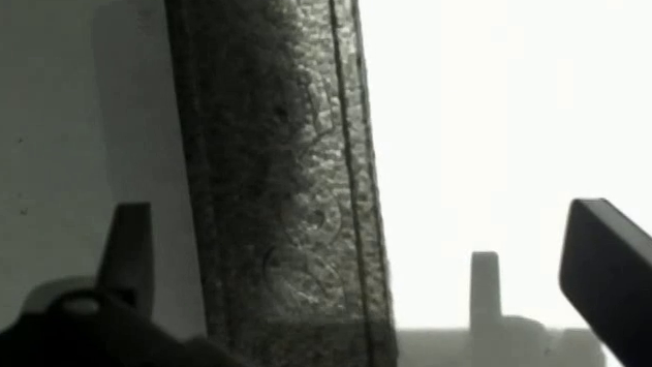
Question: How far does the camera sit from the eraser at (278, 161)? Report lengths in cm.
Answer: 20.8 cm

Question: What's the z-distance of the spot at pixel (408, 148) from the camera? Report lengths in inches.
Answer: 8.8 in

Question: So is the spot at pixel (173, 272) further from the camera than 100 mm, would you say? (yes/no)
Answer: yes

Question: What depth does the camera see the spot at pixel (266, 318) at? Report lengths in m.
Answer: 0.210 m

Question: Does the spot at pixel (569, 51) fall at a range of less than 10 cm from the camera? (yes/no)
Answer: no

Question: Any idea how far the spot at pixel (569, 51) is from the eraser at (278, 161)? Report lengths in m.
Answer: 0.086 m

